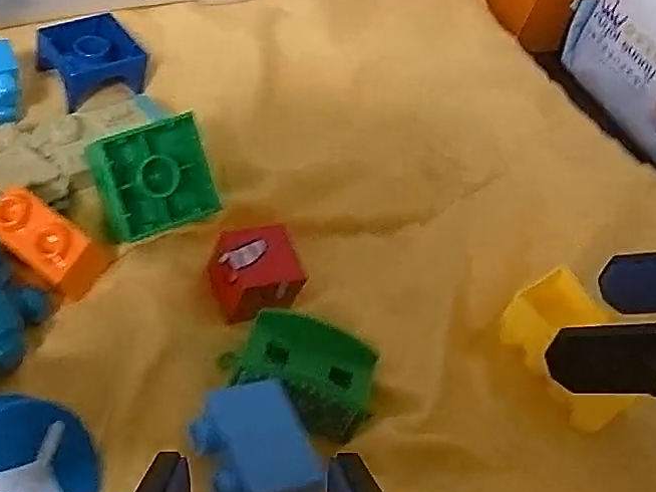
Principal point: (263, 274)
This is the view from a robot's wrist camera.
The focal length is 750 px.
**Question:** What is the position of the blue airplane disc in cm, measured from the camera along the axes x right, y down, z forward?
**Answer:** [-5.1, 3.6, 15.1]

